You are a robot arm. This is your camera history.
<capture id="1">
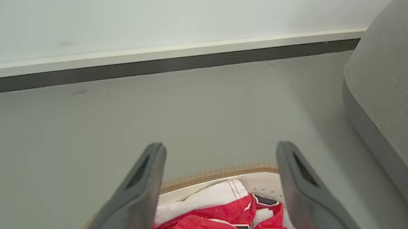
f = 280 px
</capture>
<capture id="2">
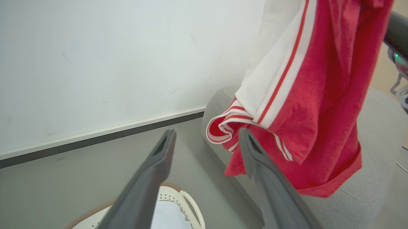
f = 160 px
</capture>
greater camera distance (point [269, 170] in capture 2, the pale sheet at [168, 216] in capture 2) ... the pale sheet at [168, 216] in capture 2
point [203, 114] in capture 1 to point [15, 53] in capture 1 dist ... 38.8 centimeters
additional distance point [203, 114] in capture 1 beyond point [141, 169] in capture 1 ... 50.5 centimeters
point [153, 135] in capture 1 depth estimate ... 55.7 centimeters
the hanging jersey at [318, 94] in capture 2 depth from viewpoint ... 13.8 centimeters
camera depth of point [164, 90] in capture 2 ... 71.6 centimeters
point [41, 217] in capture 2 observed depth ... 41.7 centimeters
